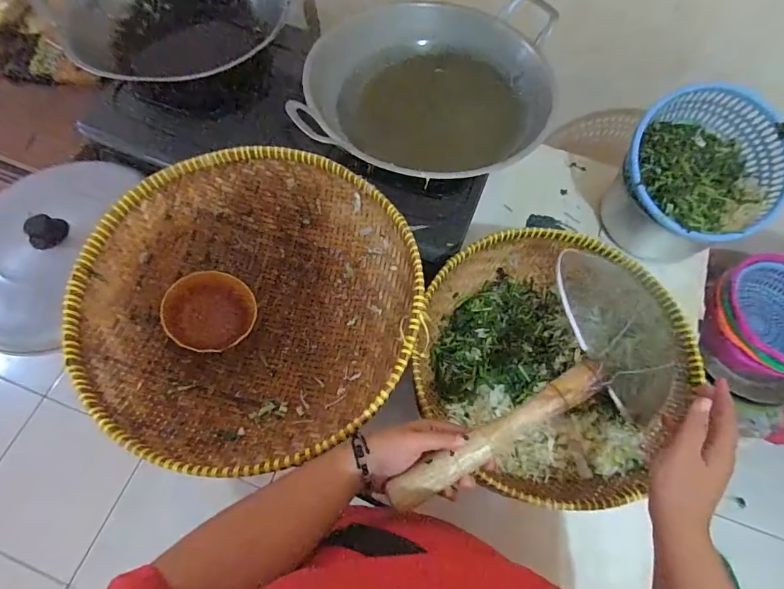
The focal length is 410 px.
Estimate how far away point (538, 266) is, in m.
0.53
